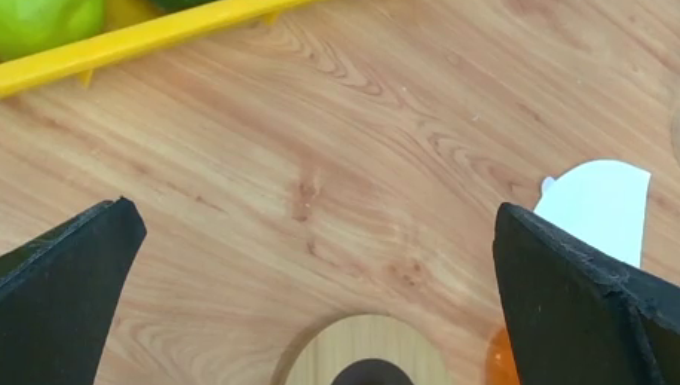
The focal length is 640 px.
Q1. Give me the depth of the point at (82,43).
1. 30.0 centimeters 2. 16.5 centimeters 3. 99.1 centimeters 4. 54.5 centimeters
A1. 1. 30.0 centimeters

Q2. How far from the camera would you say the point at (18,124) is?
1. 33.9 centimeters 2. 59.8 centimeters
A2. 1. 33.9 centimeters

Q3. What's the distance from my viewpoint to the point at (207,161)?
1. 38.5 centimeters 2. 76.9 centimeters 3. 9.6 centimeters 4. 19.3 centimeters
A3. 1. 38.5 centimeters

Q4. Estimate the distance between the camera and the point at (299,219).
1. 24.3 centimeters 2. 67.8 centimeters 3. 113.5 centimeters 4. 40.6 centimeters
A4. 4. 40.6 centimeters

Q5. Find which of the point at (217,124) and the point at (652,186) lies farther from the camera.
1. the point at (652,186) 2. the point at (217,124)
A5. 1. the point at (652,186)

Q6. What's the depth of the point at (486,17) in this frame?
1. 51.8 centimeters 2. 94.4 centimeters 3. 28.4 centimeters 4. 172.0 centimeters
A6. 1. 51.8 centimeters

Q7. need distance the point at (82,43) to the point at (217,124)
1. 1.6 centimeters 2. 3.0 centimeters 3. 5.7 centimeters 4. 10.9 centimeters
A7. 4. 10.9 centimeters

